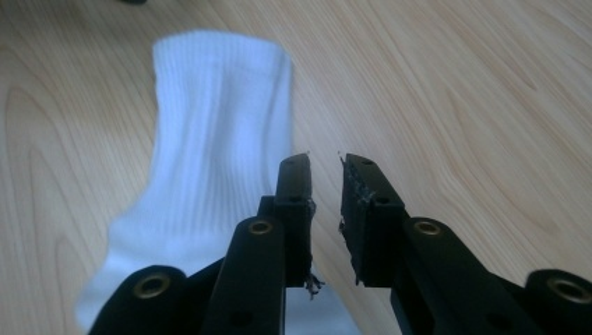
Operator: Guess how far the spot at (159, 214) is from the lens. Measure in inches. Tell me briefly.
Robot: It's 5.3in away.
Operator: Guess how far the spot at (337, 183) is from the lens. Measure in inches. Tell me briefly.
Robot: It's 6.4in away.
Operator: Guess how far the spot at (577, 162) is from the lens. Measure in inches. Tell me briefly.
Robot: It's 7.2in away.
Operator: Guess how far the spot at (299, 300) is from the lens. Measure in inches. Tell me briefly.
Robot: It's 5.2in away.
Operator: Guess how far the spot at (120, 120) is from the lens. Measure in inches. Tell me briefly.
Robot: It's 6.3in away.
